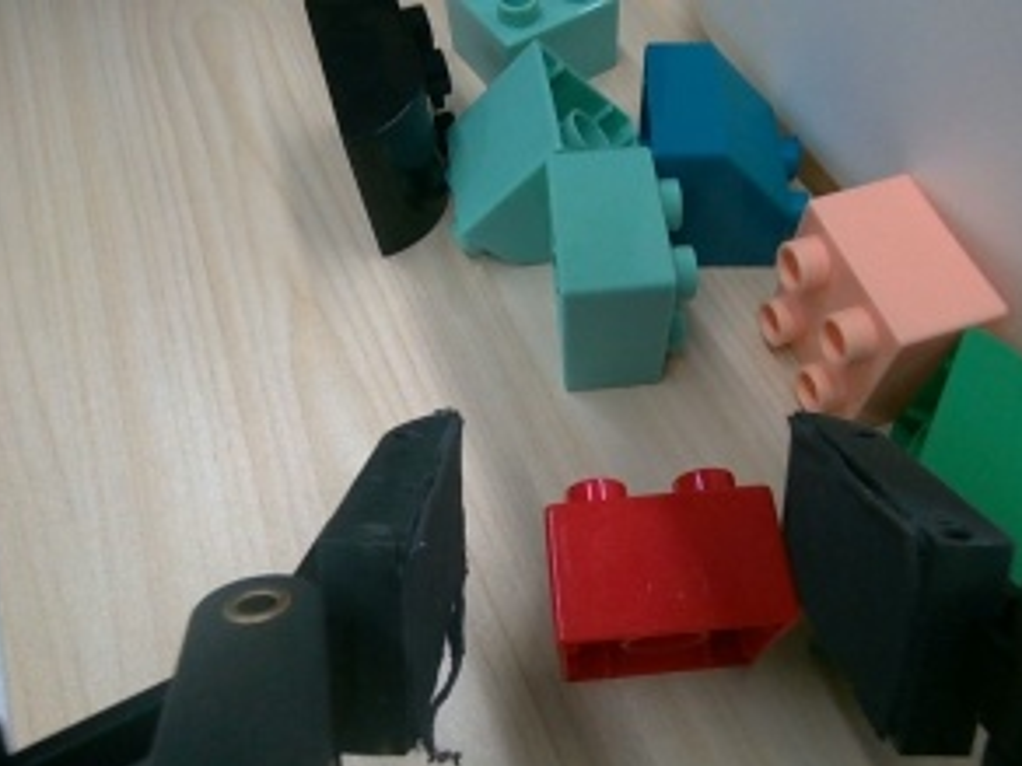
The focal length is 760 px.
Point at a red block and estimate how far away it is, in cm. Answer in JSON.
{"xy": [670, 578], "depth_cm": 9.0}
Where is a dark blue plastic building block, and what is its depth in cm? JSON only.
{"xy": [712, 138], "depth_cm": 13.8}
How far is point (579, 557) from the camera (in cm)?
9.9
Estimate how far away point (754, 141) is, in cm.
14.8
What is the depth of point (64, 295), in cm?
16.4
